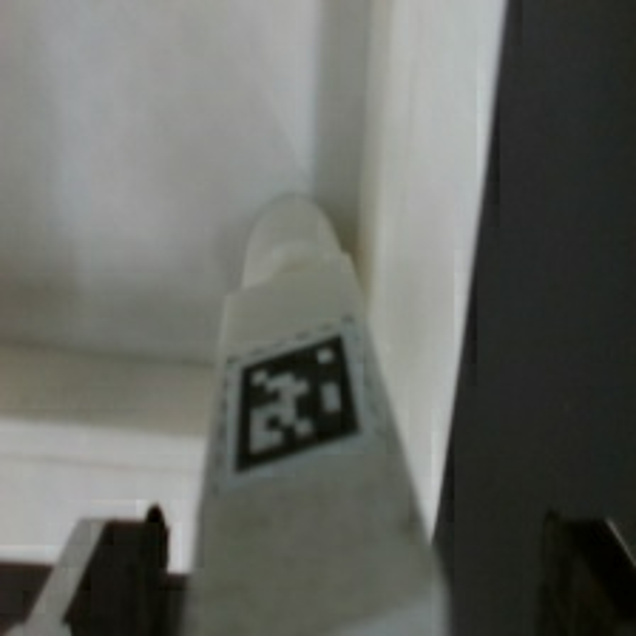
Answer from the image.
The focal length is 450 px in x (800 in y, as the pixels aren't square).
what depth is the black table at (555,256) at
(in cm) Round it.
16 cm
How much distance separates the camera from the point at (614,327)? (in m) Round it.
0.16 m
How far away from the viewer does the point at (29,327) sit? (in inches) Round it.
6 in
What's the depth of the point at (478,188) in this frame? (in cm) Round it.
12 cm
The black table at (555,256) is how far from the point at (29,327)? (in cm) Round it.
17 cm
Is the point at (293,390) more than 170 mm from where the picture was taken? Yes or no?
no
